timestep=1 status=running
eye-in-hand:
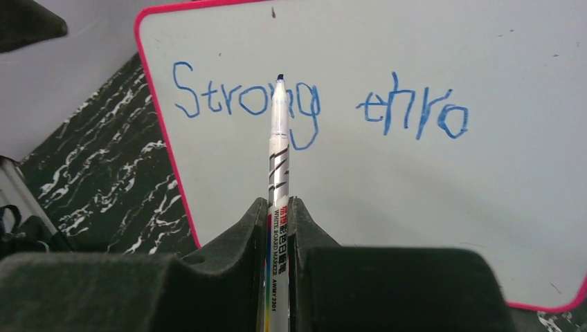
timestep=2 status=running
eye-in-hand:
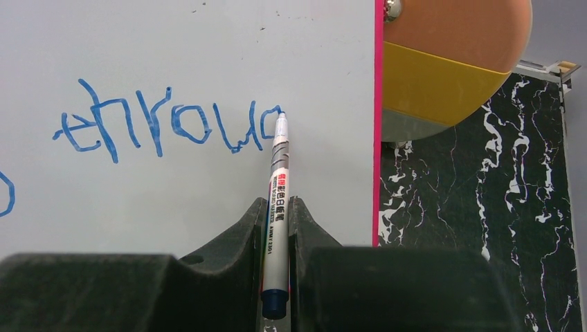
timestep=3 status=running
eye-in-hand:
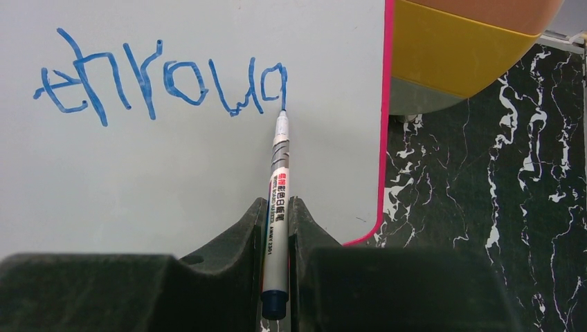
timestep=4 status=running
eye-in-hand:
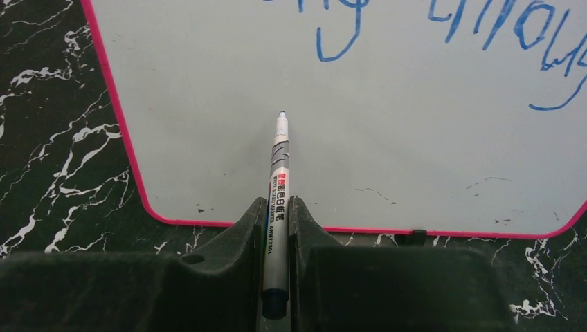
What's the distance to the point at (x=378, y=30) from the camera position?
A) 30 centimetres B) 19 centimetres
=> B) 19 centimetres
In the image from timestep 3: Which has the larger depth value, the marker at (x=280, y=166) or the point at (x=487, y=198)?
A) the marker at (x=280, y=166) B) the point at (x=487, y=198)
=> B) the point at (x=487, y=198)
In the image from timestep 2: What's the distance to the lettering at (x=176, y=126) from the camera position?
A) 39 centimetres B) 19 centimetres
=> B) 19 centimetres
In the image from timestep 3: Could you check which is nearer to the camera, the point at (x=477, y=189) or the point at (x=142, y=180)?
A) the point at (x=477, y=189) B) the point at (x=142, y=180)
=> B) the point at (x=142, y=180)
